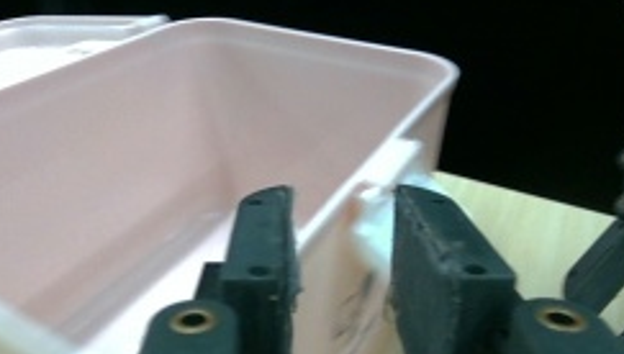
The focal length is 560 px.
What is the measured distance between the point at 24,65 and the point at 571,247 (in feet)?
1.189

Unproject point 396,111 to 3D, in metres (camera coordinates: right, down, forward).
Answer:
(0.042, -0.033, 0.283)

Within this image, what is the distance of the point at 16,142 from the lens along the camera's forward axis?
23.9cm

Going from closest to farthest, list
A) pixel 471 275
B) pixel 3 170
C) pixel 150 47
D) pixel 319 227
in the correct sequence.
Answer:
pixel 471 275
pixel 319 227
pixel 3 170
pixel 150 47

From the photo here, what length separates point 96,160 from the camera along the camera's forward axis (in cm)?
28.3

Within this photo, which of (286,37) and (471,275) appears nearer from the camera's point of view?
(471,275)

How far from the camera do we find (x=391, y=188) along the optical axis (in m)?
0.175

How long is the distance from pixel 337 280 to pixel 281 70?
161 millimetres

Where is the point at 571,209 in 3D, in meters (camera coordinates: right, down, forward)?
(0.180, 0.022, 0.392)

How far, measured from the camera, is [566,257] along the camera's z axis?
34.6 cm

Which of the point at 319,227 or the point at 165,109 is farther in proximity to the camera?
the point at 165,109

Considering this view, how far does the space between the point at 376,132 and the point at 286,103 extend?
57 mm

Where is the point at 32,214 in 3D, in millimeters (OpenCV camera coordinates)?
(-131, 17, 256)

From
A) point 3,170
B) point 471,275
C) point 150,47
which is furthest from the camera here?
point 150,47

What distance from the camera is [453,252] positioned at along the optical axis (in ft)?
0.261

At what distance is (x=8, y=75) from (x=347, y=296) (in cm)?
25.7

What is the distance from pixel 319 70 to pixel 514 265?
167 millimetres

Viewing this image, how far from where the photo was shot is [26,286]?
265mm

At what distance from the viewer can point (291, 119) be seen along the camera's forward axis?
322 mm

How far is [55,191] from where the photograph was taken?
0.265 m

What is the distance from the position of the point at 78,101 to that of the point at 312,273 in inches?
6.54

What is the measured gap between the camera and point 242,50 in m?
0.319

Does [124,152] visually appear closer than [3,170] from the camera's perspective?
No
